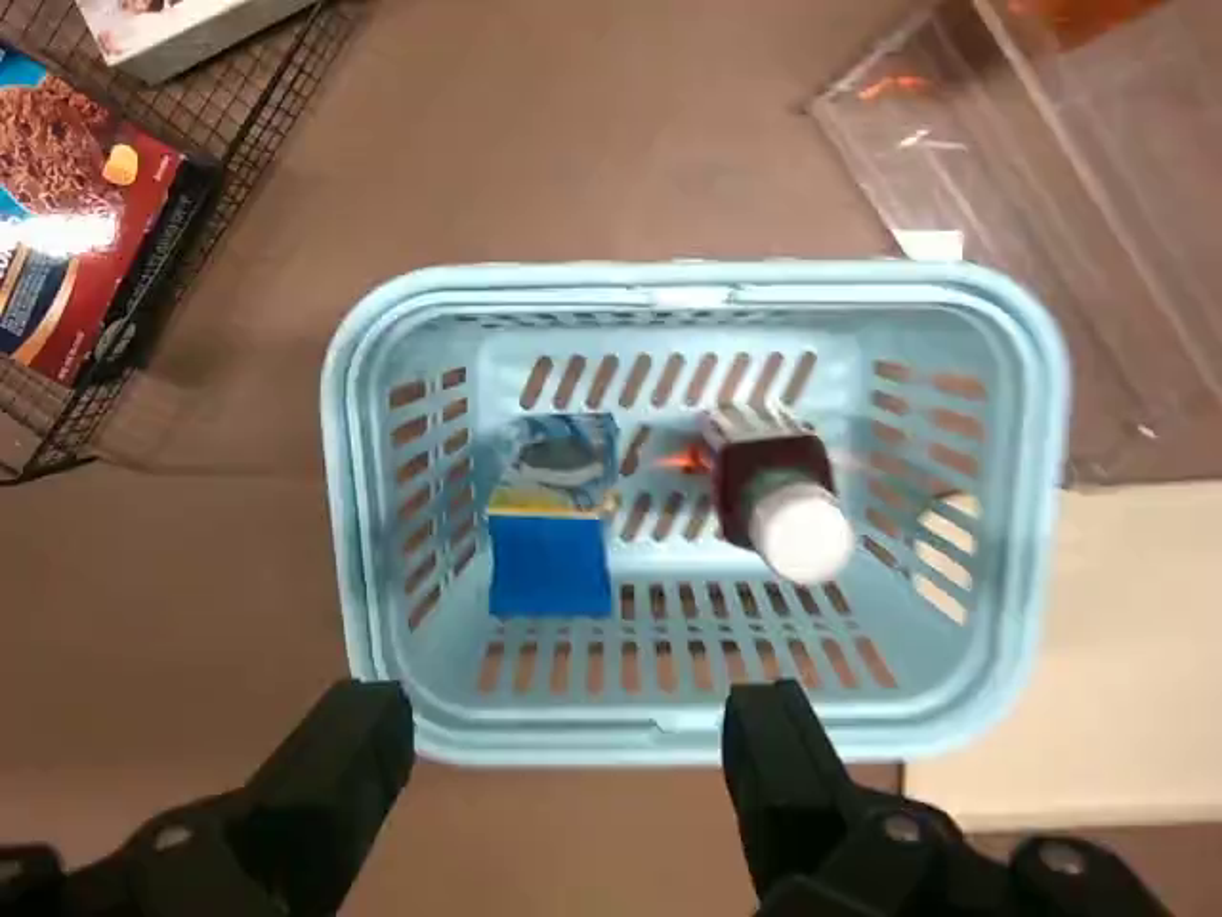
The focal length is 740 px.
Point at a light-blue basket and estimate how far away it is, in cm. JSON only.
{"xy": [927, 371], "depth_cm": 39.7}
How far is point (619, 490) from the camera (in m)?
0.51
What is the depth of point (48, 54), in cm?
44.3
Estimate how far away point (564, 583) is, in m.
0.33
